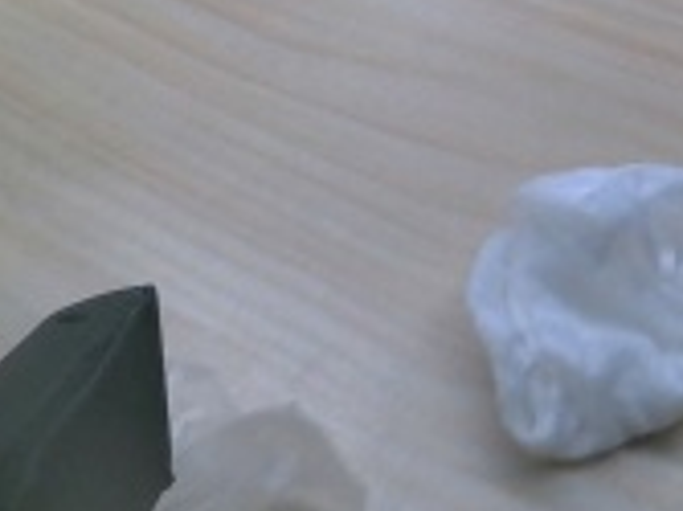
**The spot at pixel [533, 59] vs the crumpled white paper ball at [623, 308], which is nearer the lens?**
The crumpled white paper ball at [623, 308].

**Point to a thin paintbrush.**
This photo doesn't show any thin paintbrush.

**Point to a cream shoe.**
I don't see a cream shoe.

